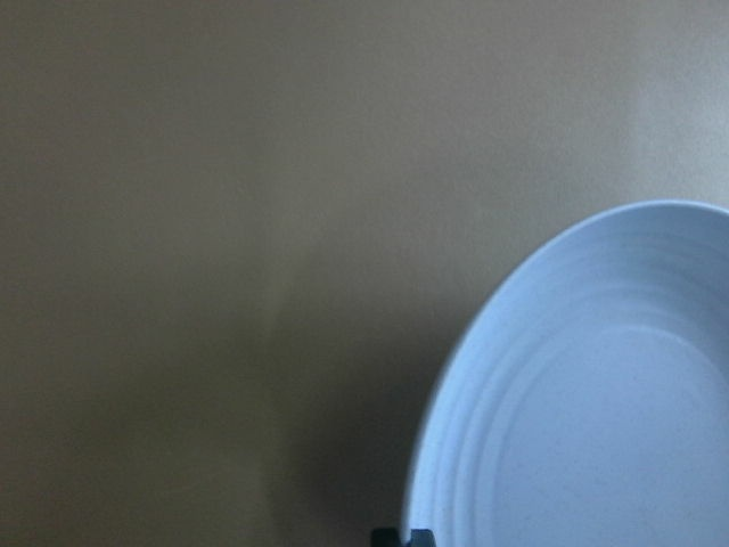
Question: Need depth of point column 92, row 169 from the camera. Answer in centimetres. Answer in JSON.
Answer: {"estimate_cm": 18.9}

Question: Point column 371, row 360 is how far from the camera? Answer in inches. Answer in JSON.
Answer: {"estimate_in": 8.4}

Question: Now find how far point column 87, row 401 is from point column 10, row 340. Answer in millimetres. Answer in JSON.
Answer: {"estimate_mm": 32}

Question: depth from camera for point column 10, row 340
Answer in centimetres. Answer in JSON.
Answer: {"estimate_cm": 17.6}

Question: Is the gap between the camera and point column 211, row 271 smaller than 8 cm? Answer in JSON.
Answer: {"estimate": false}

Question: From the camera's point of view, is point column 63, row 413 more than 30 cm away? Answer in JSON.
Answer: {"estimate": false}

